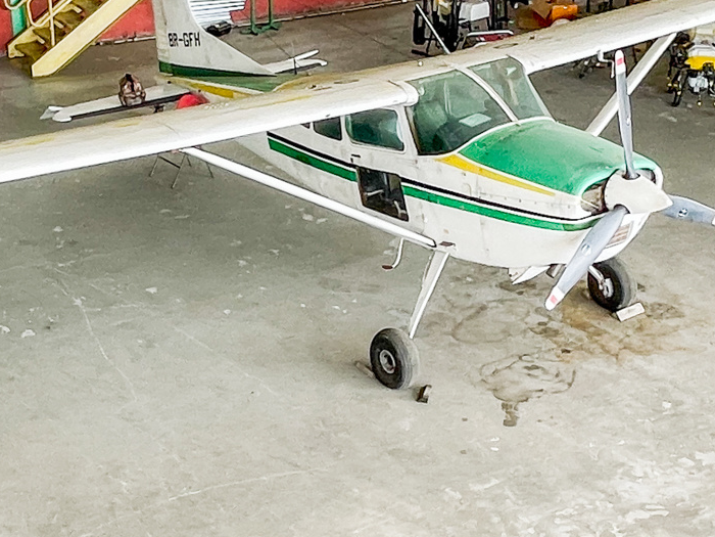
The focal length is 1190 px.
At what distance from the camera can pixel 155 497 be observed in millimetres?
8655

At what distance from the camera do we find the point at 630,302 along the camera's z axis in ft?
36.2

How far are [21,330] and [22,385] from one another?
92 centimetres

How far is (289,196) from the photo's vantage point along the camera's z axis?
44.1 ft

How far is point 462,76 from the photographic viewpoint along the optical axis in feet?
32.8

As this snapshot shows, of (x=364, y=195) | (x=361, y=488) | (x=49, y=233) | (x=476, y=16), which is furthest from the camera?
(x=476, y=16)

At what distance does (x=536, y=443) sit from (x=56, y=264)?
5273 mm

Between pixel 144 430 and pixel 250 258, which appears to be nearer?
pixel 144 430

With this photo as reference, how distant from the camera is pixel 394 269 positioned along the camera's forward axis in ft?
38.9

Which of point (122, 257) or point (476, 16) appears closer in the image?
point (122, 257)

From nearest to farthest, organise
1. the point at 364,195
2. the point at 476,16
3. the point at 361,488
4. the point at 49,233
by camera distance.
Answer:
the point at 361,488, the point at 364,195, the point at 49,233, the point at 476,16

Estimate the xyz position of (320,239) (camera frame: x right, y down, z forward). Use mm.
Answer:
(-388, -298, 12372)

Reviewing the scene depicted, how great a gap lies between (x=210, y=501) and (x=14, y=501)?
55.7 inches

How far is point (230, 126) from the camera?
30.5 feet

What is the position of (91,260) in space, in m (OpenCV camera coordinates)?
(-2.69, -0.08, 11.96)

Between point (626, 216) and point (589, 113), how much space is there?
23.4 ft

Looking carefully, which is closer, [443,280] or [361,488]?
[361,488]

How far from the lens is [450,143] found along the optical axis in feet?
31.5

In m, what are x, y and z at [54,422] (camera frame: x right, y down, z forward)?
(-2.41, 1.23, 9.45)

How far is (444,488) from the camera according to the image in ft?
28.9

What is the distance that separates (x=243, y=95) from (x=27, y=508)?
4.92 meters

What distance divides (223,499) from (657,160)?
784 cm

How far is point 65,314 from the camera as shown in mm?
10989
